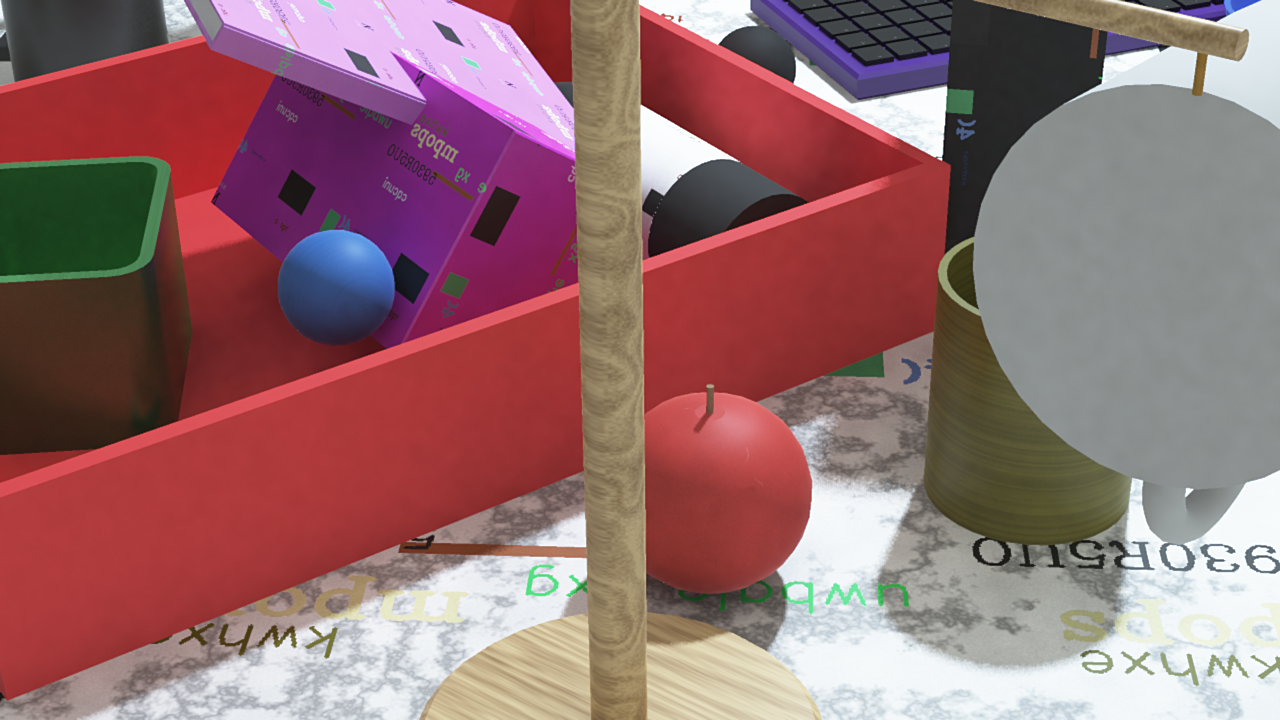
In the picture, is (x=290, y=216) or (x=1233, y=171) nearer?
(x=1233, y=171)

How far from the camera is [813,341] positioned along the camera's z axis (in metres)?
0.843

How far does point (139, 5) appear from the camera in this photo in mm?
1083

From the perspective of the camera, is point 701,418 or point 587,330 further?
point 701,418

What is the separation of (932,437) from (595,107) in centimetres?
27.5

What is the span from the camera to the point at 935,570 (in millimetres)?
743

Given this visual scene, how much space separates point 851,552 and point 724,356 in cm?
10.3

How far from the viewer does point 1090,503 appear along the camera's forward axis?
0.750 meters

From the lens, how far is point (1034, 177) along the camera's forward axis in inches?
18.48

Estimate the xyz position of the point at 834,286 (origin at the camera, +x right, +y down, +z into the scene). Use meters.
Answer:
(0.076, -0.029, 0.836)

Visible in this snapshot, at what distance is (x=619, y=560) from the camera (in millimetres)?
607

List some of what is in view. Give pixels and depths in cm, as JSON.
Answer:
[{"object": "ball", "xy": [336, 287], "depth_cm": 77.0}, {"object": "book", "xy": [366, 64], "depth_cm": 81.5}]

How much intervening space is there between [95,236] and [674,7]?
42.8 centimetres

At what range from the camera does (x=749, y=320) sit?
0.816m

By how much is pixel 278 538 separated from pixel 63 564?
7.6 cm

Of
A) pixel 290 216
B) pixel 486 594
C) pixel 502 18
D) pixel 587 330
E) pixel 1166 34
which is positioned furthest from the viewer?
pixel 502 18

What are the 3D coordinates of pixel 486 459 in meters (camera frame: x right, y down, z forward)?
(-0.055, 0.036, 0.767)

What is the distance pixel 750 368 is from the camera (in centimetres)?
82.8
